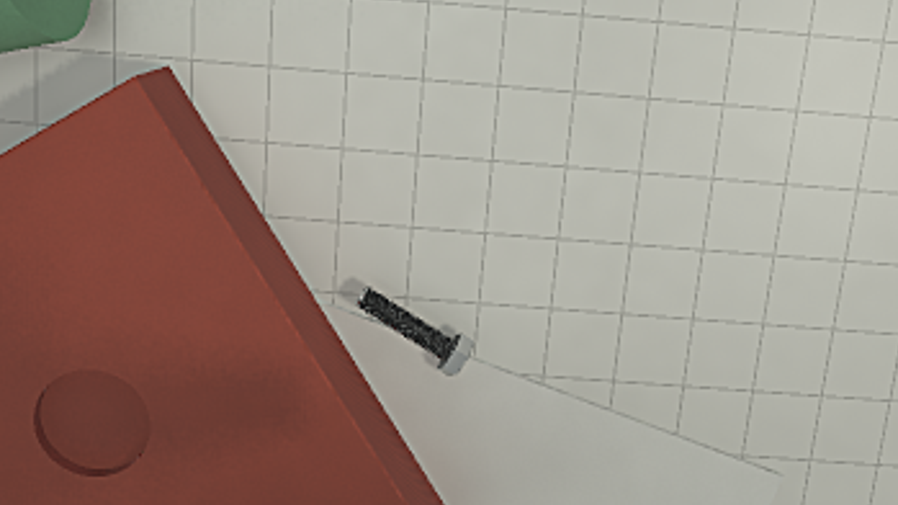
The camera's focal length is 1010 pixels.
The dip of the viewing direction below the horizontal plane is 75 deg.
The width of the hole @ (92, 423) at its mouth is 2.5 cm.
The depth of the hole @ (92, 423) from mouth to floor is 0.4 cm.
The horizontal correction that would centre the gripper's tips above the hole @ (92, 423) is 6.8 cm.
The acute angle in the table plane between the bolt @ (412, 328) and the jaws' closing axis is 36 deg.
